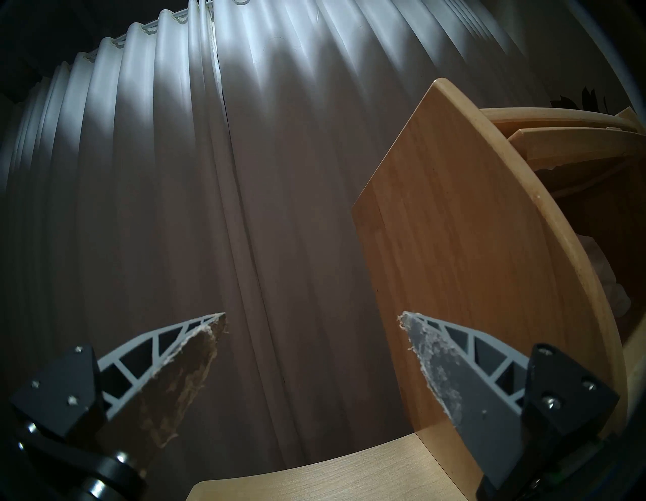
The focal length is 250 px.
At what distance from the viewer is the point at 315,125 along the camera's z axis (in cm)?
107.2

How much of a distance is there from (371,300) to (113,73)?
182.9 centimetres

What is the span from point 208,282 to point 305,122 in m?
0.803

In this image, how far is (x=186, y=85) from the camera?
1.064 metres

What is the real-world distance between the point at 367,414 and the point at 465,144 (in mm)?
978

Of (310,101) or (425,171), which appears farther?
(310,101)

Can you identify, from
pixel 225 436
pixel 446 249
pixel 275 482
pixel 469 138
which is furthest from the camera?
pixel 225 436

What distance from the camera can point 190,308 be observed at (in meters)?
0.890

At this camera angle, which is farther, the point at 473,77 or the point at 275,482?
the point at 473,77

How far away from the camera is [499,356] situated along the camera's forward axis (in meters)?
0.066

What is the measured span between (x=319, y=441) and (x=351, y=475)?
25.22 inches

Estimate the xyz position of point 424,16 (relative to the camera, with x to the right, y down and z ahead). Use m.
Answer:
(0.649, -1.435, 1.217)

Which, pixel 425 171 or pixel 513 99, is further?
pixel 513 99

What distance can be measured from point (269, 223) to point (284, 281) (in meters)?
0.242

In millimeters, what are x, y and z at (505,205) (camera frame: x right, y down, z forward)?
(98, -23, 118)

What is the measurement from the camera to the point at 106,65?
1081mm

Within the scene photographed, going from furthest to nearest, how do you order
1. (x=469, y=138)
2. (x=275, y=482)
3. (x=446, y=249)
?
(x=275, y=482)
(x=446, y=249)
(x=469, y=138)

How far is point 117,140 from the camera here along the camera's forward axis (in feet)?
3.273

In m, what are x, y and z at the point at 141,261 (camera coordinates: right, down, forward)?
(-0.709, 0.051, 0.913)

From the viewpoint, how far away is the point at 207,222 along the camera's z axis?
3.120 feet

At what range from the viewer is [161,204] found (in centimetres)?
95.2

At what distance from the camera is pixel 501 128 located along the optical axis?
14.8 cm

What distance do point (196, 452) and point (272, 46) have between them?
1.865 metres
